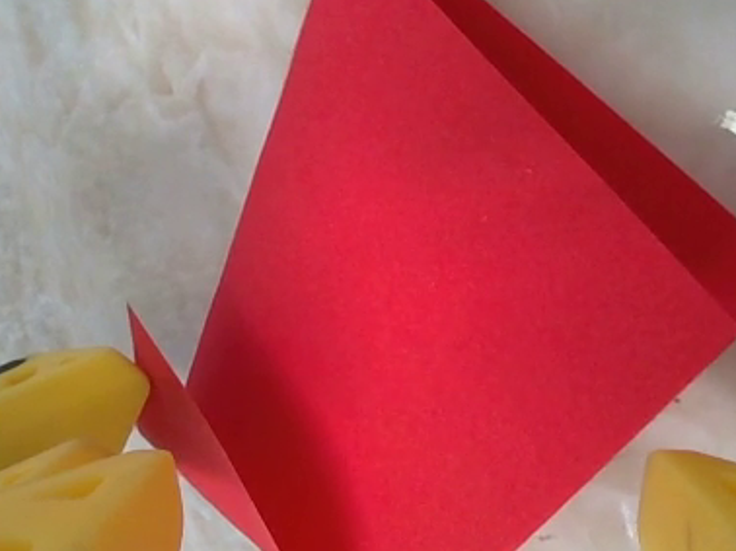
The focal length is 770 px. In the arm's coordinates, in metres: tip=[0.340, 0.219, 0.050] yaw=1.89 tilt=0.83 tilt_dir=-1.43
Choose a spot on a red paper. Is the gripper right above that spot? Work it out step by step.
Red paper: at (474, 285)
Going straight down, the gripper lands at: (589, 375)
Error right in the picture: about -0.024 m
Error up in the picture: about 0.008 m
Picture right, in the arm's axes = (cos(yaw), sin(yaw)) = (cos(1.89), sin(1.89)) = (-0.314, 0.949)
Picture up, in the arm's axes = (-sin(yaw), cos(yaw)) = (-0.949, -0.314)
Move = error right * picture right + error up * picture up = -0.024 * (-0.314, 0.949) + 0.008 * (-0.949, -0.314) = (0.000, -0.025) m
New position = tip + move = (0.340, 0.219) + (0.000, -0.025) = (0.340, 0.194) m
Length of the move = sqrt(0.000^2 + (-0.025)^2) = 0.025 m
Lined up (within 0.02 m)? 0.025 >= 0.02, so no
